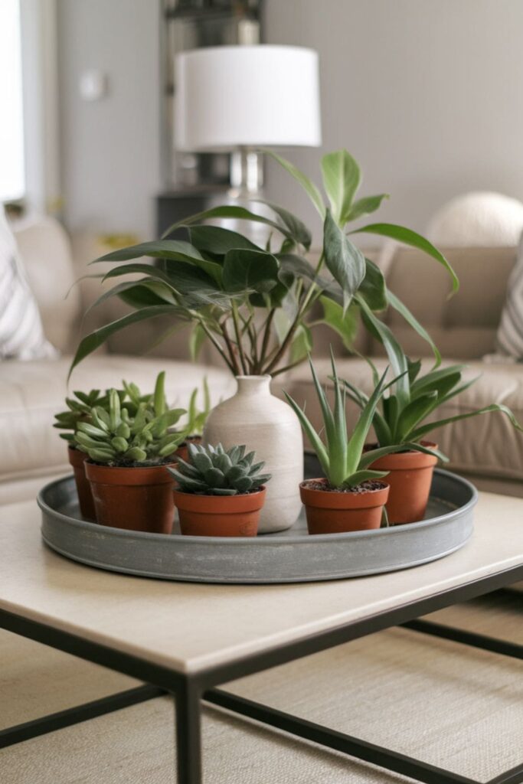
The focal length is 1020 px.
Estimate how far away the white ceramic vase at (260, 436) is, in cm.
119.6
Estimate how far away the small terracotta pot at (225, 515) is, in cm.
104.4
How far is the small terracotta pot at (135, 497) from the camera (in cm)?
113.3
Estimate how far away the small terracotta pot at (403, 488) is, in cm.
120.9
